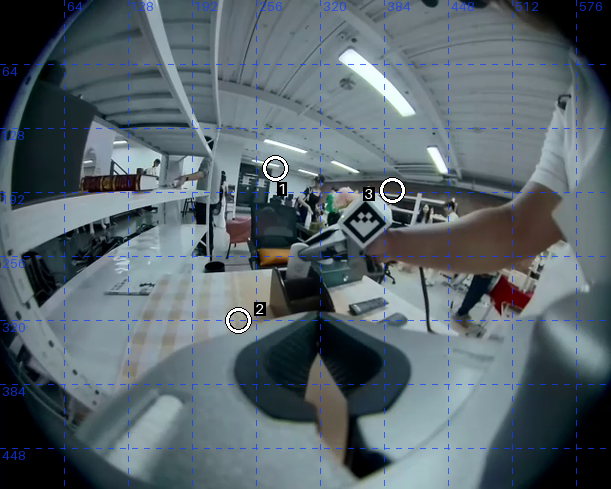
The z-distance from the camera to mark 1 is 4.53 m.
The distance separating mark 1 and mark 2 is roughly 5.14 m.
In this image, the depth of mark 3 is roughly 4.27 m.
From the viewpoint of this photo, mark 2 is 0.29 m away.
